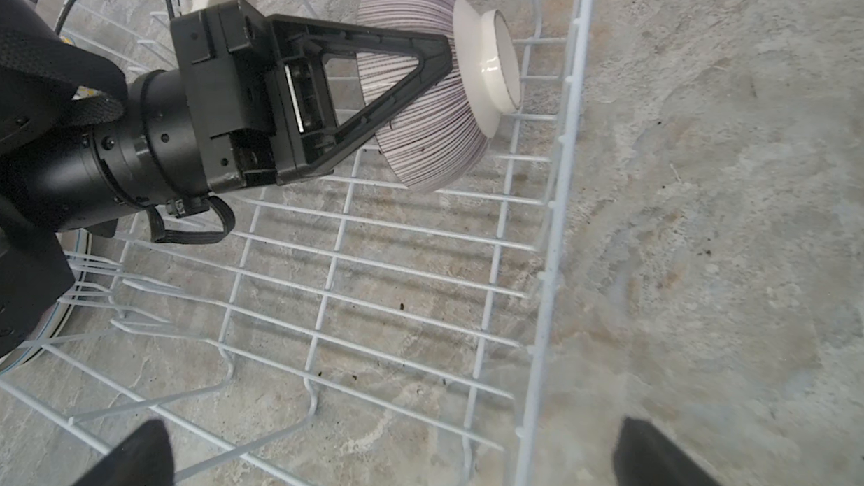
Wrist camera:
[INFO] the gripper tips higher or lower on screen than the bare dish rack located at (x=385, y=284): Lower.
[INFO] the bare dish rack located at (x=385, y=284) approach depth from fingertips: 20.1 cm.
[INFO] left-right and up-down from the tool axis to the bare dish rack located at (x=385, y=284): Left 0.3 cm, down 12.3 cm.
